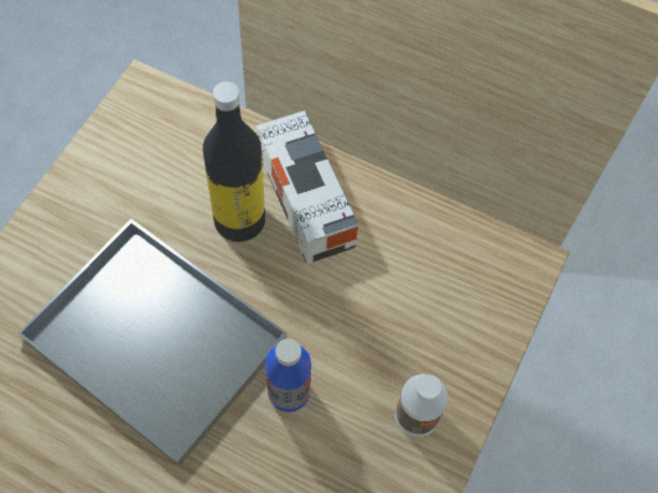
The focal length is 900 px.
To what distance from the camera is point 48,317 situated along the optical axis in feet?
4.04

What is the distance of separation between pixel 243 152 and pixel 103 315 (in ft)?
1.04

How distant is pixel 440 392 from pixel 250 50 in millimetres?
1019

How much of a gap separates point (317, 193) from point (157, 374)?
0.33 meters

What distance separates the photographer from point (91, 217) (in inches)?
51.68

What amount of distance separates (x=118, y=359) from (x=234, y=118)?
1.229 feet

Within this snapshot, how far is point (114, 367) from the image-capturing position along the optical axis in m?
1.20

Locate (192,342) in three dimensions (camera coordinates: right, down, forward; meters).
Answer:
(-0.186, 0.131, 1.224)

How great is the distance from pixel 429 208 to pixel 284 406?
37.8cm

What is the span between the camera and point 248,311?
1.24 meters

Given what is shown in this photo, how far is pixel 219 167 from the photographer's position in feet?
3.73

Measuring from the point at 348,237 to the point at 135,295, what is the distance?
31.0 cm

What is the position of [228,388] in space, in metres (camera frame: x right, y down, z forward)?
(-0.134, 0.190, 1.195)

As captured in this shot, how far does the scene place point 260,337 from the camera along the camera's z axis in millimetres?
1231

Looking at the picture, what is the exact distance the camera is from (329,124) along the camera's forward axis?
6.452 ft

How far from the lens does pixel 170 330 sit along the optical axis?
1.23m

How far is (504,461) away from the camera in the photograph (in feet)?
5.99

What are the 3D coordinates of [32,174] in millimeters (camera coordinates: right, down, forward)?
(-697, -171, 2105)
